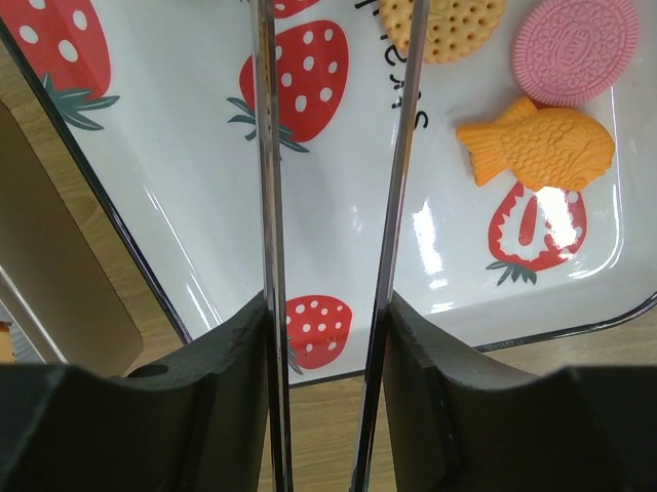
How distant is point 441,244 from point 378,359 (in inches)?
3.85

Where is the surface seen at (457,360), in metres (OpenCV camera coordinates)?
(0.025, 0.022, 0.080)

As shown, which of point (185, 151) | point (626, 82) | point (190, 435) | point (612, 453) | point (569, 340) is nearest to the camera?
point (612, 453)

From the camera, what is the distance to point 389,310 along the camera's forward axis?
120mm

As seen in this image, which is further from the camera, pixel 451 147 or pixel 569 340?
pixel 569 340

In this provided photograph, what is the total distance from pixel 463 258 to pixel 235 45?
15.0 cm

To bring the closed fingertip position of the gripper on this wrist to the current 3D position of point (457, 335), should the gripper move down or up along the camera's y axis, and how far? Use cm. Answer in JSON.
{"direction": "down", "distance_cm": 3.0}

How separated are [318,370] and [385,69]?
0.166m

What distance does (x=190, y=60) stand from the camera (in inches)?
7.18

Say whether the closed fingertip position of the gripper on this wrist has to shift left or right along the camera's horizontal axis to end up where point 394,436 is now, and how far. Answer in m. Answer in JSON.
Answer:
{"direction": "right", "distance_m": 0.020}

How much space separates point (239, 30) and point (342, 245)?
0.367 feet

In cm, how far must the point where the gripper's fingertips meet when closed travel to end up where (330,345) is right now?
9.8

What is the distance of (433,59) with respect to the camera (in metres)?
0.162

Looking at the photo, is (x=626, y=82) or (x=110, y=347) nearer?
(x=626, y=82)

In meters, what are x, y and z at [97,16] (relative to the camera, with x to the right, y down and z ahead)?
(-0.106, -0.104, 0.178)

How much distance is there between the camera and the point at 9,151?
0.659 ft

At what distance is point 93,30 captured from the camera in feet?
0.593

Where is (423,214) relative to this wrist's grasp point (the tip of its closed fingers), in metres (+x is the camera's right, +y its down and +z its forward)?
(0.048, -0.035, 0.052)

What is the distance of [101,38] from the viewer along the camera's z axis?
0.597 feet

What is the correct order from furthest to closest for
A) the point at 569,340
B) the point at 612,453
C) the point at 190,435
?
the point at 569,340 > the point at 190,435 > the point at 612,453

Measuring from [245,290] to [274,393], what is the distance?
0.112m

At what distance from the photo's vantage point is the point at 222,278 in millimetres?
230

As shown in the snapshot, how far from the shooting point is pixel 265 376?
120mm

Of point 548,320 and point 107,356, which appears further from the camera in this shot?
point 107,356

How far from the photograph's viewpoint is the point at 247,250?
0.726 feet

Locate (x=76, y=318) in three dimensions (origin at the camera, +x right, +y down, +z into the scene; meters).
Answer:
(-0.140, 0.038, 0.218)

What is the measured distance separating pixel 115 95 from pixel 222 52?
2.30 inches
